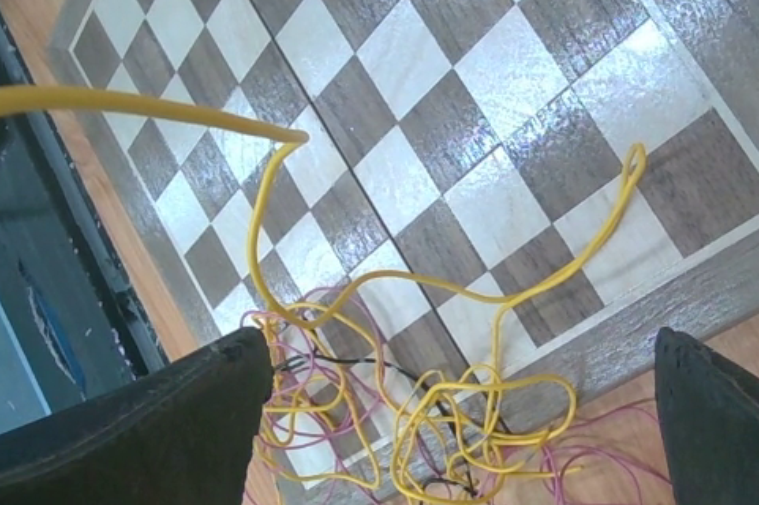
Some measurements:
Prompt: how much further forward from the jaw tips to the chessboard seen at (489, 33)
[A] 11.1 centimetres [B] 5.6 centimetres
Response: A

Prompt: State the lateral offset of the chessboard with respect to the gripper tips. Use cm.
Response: 0.8 centimetres right

